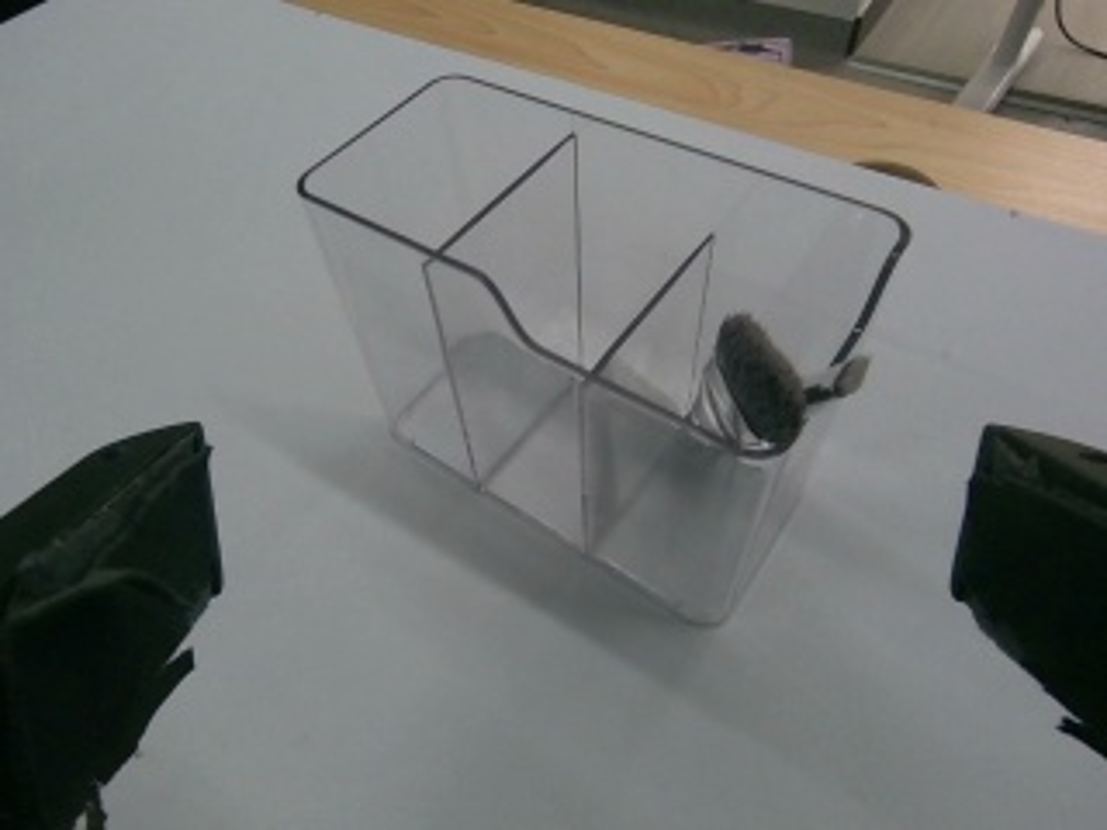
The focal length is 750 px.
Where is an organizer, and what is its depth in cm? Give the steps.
Pixel: (551, 243)
Edges: (485, 495), (636, 131)
Apparent span = √((636 − 485)² + (495 − 131)²) = 394 px
True span ≈ 11.5 cm
Depth = focal length × true span / apparent span = 750 × 11.5 / 394 = 21.9 cm
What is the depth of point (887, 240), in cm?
15.5
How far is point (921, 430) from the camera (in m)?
0.239
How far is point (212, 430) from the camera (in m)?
0.267
